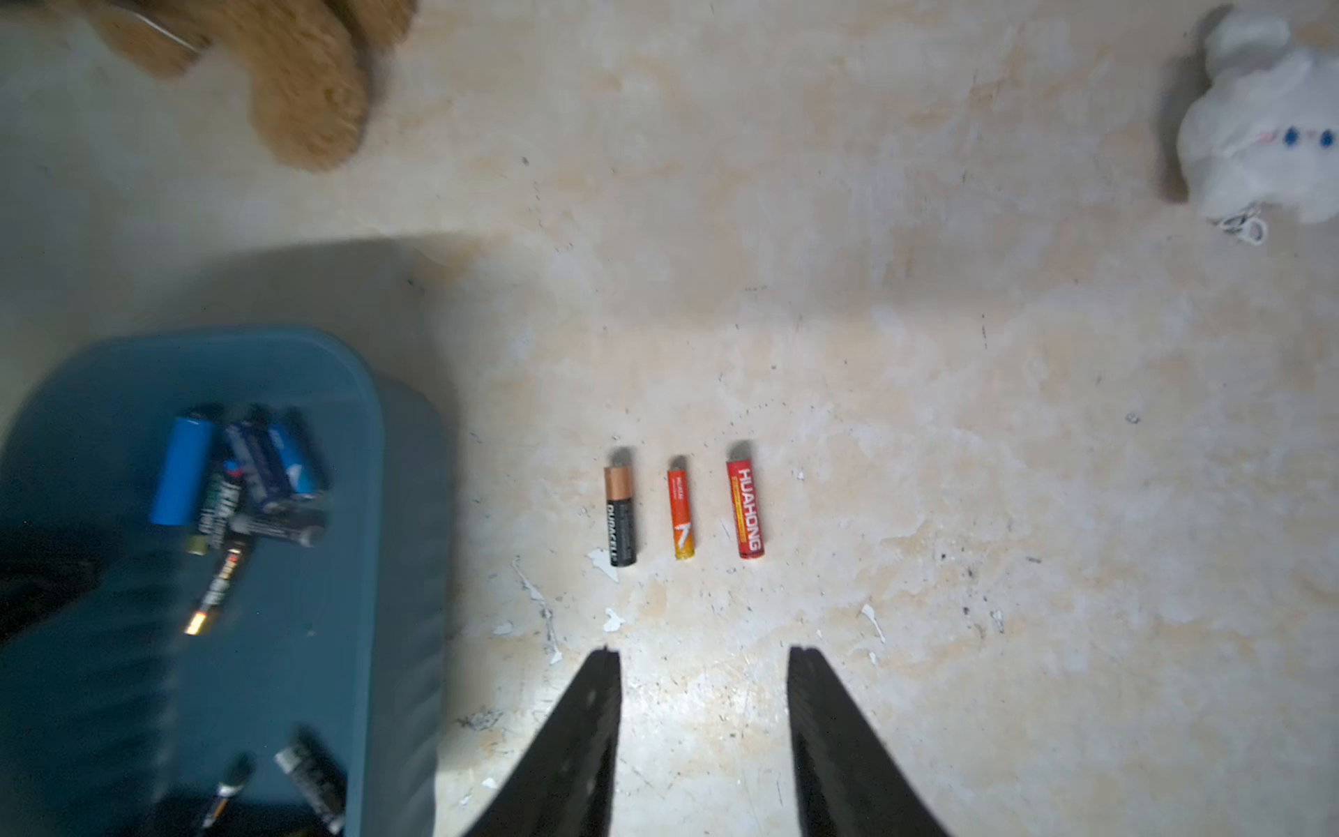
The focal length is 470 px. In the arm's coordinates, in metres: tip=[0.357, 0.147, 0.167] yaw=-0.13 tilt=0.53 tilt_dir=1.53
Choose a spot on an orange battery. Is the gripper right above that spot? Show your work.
Orange battery: at (681, 515)
Going straight down, the gripper lands at: (705, 536)
Error right in the image ≈ -0.012 m
Error up in the image ≈ 0.010 m
Image right, in the arm's axes = (cos(yaw), sin(yaw)) = (cos(-0.13), sin(-0.13)) = (0.992, -0.130)
Image up, in the arm's axes = (-sin(yaw), cos(yaw)) = (0.130, 0.992)
Move = error right × image right + error up × image up = -0.012 × (0.992, -0.130) + 0.010 × (0.130, 0.992) = (-0.011, 0.011) m
New position = tip + move = (0.357, 0.147) + (-0.011, 0.011) = (0.346, 0.158) m
Distance to move = √((-0.011)² + 0.011²) = 0.016 m
Lined up (within 0.02 m)? 0.016 < 0.02, so yes
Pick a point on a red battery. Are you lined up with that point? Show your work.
Red battery: at (741, 469)
Going straight down, the gripper lands at: (705, 536)
Error right in the image ≈ 0.018 m
Error up in the image ≈ 0.034 m
Image right, in the arm's axes = (cos(yaw), sin(yaw)) = (cos(-0.13), sin(-0.13)) = (0.992, -0.130)
Image up, in the arm's axes = (-sin(yaw), cos(yaw)) = (0.130, 0.992)
Move = error right × image right + error up × image up = 0.018 × (0.992, -0.130) + 0.034 × (0.130, 0.992) = (0.022, 0.031) m
New position = tip + move = (0.357, 0.147) + (0.022, 0.031) = (0.379, 0.178) m
Distance to move = √(0.022² + 0.031²) = 0.038 m
Lined up (within 0.02 m)? 0.038 ≥ 0.02, so no
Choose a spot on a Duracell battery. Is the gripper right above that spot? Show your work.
Duracell battery: at (621, 472)
Going straight down, the gripper lands at: (705, 536)
Error right in the image ≈ -0.043 m
Error up in the image ≈ 0.031 m
Image right, in the arm's axes = (cos(yaw), sin(yaw)) = (cos(-0.13), sin(-0.13)) = (0.992, -0.130)
Image up, in the arm's axes = (-sin(yaw), cos(yaw)) = (0.130, 0.992)
Move = error right × image right + error up × image up = -0.043 × (0.992, -0.130) + 0.031 × (0.130, 0.992) = (-0.039, 0.036) m
New position = tip + move = (0.357, 0.147) + (-0.039, 0.036) = (0.318, 0.183) m
Distance to move = √((-0.039)² + 0.036²) = 0.053 m
Lined up (within 0.02 m)? 0.053 ≥ 0.02, so no
